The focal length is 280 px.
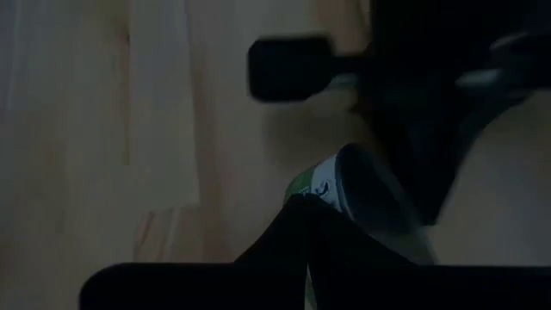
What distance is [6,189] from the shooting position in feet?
0.59

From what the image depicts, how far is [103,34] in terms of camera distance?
207 mm

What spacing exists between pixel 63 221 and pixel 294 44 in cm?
17.8

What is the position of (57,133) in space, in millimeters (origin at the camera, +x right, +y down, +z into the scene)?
(-150, -15, 189)

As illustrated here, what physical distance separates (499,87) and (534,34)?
0.02 meters

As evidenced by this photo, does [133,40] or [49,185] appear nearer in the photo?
[49,185]

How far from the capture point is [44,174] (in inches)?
7.19

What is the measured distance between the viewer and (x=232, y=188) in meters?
0.18

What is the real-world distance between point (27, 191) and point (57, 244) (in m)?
0.04

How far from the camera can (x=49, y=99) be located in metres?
0.20

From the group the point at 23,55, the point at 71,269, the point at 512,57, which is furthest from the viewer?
the point at 23,55

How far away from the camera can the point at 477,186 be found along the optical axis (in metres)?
0.18

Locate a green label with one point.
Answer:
[320, 191]

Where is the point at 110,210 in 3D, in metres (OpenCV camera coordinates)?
(-0.106, 0.035, 0.177)

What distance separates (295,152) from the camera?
0.18 meters

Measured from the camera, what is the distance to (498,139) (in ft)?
0.61

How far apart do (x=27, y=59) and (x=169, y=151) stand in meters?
0.13

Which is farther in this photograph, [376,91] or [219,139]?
[219,139]
